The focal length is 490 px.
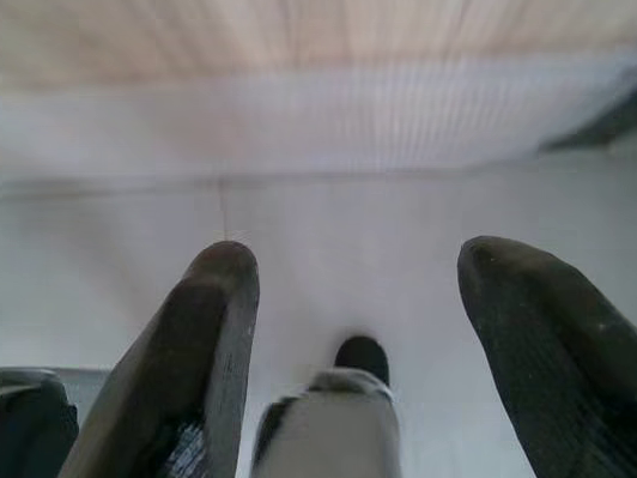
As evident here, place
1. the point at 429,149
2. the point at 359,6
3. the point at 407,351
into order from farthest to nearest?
1. the point at 407,351
2. the point at 429,149
3. the point at 359,6

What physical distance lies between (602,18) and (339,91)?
0.617ft

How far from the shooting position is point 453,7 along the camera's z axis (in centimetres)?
28.7

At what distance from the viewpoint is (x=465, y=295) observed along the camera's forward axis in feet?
0.341

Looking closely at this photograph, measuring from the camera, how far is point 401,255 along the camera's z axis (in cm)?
62.4

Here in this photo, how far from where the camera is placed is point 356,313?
0.626 meters

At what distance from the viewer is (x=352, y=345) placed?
0.623 metres

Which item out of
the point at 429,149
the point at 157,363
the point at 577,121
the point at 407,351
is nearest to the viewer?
the point at 157,363

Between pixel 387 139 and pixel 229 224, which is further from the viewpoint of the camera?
pixel 229 224

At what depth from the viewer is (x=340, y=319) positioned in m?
0.628

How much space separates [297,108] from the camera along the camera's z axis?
419 mm

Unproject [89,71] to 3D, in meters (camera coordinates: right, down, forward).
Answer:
(-0.172, -0.126, 0.351)

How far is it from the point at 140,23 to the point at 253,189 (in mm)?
361

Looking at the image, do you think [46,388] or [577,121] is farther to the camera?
[577,121]

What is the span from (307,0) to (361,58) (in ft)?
0.258

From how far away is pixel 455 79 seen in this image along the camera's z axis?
0.377 meters

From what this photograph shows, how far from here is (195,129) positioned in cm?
46.3

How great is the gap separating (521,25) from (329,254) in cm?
37.8

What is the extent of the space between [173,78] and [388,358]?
42.8cm

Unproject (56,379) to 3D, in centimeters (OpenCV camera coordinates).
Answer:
(-20.8, 11.1, 37.8)

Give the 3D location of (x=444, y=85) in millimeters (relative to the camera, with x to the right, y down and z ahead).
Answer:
(102, -124, 387)

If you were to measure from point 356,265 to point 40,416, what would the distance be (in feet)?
1.287

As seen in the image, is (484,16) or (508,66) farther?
(508,66)
